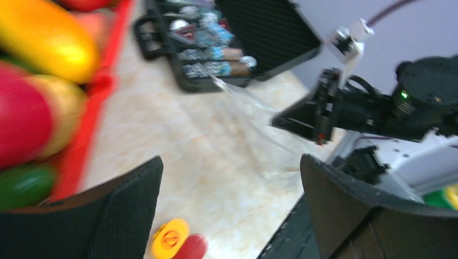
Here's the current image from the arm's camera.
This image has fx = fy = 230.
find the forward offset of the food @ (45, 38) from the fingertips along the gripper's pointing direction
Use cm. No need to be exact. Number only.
11

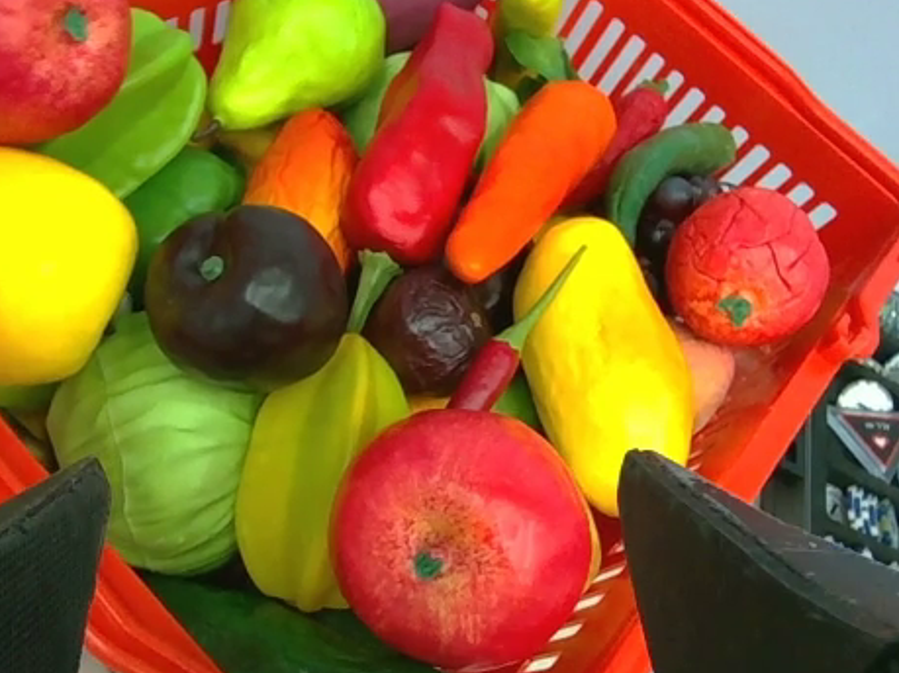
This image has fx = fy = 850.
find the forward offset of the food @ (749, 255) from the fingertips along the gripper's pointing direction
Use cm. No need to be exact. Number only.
17

